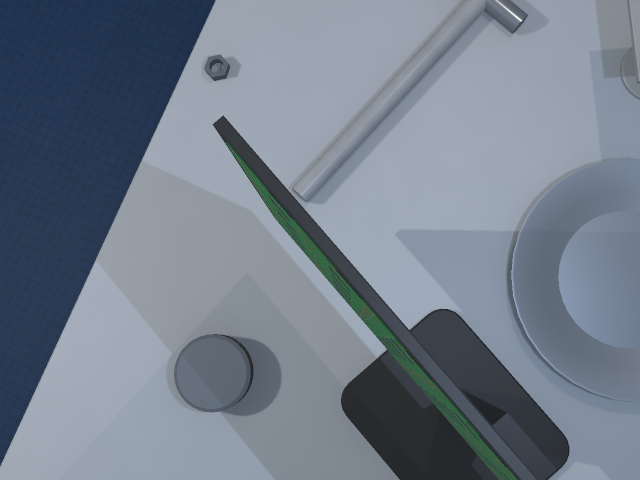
I'd like the distance from the camera to the surface at 377,179.
Close to 35.5 in.

So how far is the can seen at 213,372 from the monitor seen at 396,396?
approx 8.1 in

How far does the nut seen at 217,60 sit from the surface at 154,186?
Just about 6.6 in.

the depth at the monitor seen at 396,396?
I'd say 34.0 in.

Distance, the surface at 51,443 to the surface at 377,179?
They're about 18.9 in apart.

The nut seen at 217,60 — depth?
Looks like 36.2 in.

Find the distance between the surface at 563,457 and the camera.
It's about 33.4 in away.

How far back from the lens is the surface at 51,443?
Roughly 34.7 in from the viewpoint.

